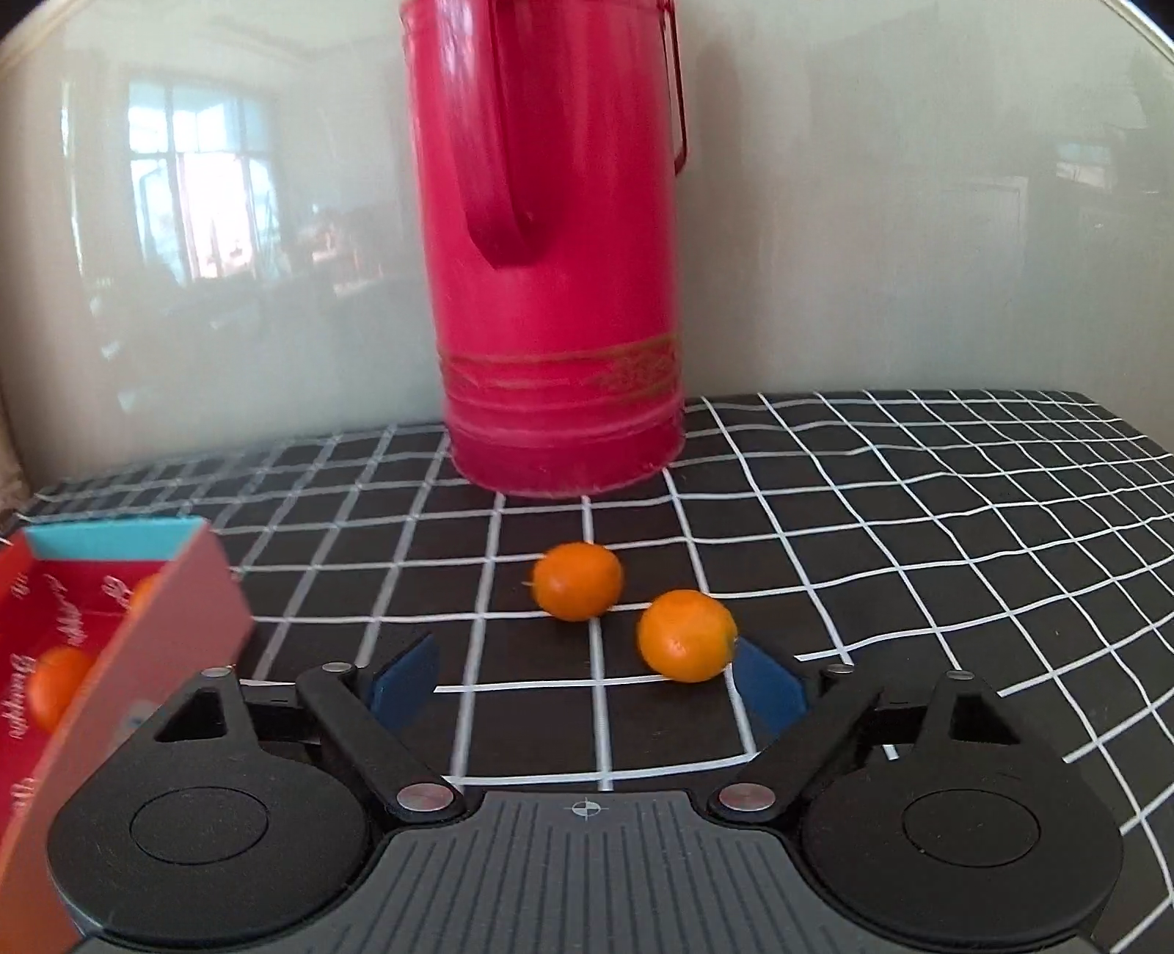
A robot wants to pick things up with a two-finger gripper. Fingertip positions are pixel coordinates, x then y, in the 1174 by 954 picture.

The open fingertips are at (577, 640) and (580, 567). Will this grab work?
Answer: Yes

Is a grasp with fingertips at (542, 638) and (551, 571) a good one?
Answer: Yes

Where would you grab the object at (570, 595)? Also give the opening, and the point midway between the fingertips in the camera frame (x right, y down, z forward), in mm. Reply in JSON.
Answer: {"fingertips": [[493, 605], [666, 595]], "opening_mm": 68, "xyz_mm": [-3, 37, 210]}

